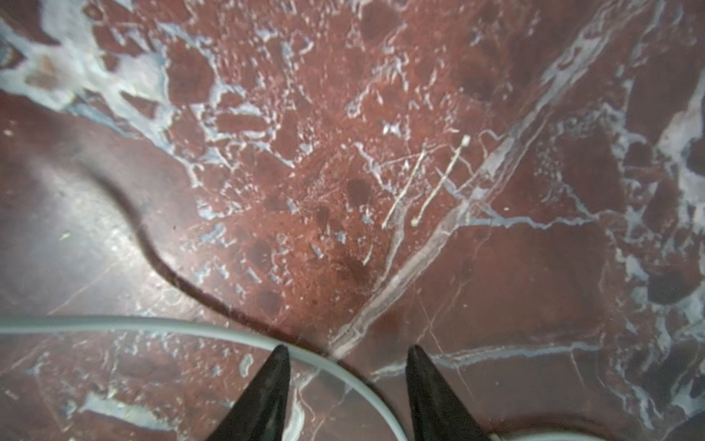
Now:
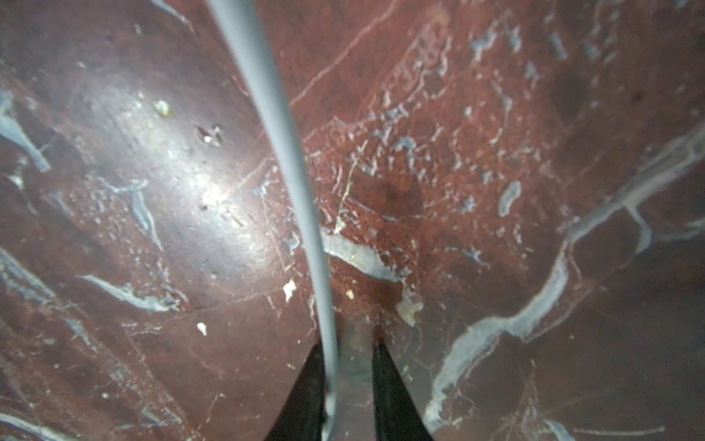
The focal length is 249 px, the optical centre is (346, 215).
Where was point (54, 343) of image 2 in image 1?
out of view
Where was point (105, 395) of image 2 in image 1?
out of view
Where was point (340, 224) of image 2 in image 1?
[112, 391]
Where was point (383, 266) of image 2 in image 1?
[155, 420]
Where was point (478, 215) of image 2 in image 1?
[226, 377]
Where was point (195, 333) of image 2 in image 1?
out of view
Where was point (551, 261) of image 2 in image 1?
[290, 404]
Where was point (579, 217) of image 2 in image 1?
[299, 374]
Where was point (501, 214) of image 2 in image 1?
[243, 375]
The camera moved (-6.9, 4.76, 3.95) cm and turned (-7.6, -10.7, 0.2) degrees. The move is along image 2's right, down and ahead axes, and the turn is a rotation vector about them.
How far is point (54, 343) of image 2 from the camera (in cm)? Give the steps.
Same point in image 1: out of view, so can't triangulate
Depth ≈ 10.5 cm
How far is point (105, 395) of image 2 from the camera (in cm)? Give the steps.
Same point in image 1: out of view, so can't triangulate
Depth ≈ 11.4 cm
